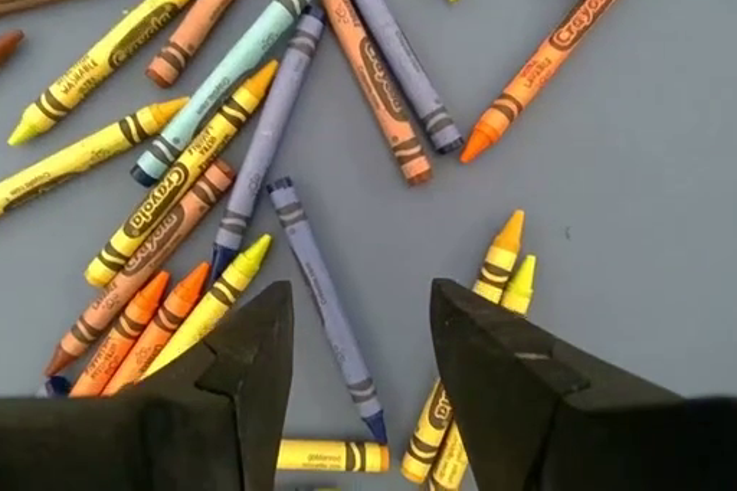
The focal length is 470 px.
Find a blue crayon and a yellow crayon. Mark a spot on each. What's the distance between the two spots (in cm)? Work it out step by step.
Blue crayon: at (291, 212), depth ~ 14.9 cm
Yellow crayon: at (200, 153), depth ~ 14.8 cm
Gap in the image plane ~ 3.4 cm
Depth gap = 14.9 - 14.8 = 0.1 cm
Distance = sqrt(gap in the image plane**2 + depth gap**2) = sqrt(3.4**2 + 0.1**2) = 3.4 cm
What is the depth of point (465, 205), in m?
0.152
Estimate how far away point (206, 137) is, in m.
0.148
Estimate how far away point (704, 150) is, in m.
0.150
